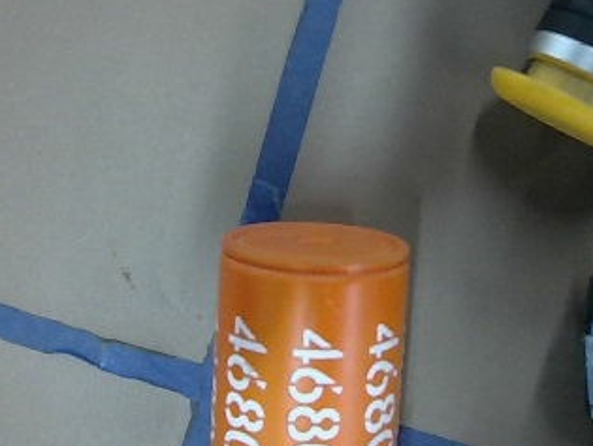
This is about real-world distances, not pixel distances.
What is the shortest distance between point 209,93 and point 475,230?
8.1 centimetres

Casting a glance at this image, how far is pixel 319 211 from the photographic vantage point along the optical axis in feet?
0.783

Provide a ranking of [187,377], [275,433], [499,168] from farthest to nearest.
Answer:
[187,377], [499,168], [275,433]

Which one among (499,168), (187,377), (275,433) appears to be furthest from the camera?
(187,377)

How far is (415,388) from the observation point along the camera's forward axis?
0.804 feet

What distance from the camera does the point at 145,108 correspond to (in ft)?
0.784

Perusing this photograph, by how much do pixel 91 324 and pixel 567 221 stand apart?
0.135 metres

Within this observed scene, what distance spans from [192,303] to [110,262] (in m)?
0.026

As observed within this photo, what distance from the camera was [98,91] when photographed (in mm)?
239

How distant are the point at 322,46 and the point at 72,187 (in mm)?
79

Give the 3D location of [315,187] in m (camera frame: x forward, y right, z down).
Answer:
(0.238, 0.005, -0.010)

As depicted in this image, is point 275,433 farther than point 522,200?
No

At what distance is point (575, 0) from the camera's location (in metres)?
0.198

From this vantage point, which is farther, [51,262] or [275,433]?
[51,262]

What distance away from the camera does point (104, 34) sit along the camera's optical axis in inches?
9.31

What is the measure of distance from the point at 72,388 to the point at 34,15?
10.5 centimetres

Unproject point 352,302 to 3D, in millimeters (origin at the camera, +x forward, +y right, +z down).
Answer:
(196, 13, 18)

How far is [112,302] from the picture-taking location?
0.250m

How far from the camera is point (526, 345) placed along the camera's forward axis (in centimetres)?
23.9

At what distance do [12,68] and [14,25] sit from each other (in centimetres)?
1.2

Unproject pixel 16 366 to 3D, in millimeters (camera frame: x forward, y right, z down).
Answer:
(256, -79, 40)

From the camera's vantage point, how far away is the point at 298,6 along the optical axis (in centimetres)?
22.9

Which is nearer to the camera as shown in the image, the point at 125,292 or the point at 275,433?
the point at 275,433
